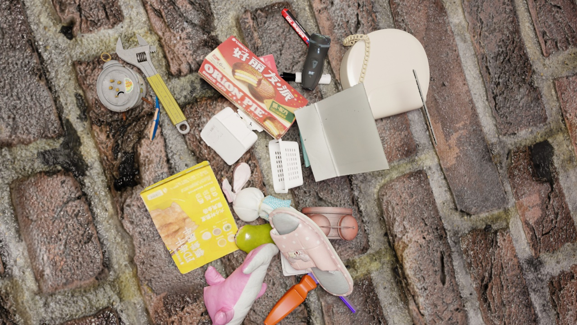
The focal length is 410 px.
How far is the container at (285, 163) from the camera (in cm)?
98.4
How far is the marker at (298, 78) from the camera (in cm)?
102.7
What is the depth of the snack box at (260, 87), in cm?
94.0
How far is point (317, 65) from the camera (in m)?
0.966
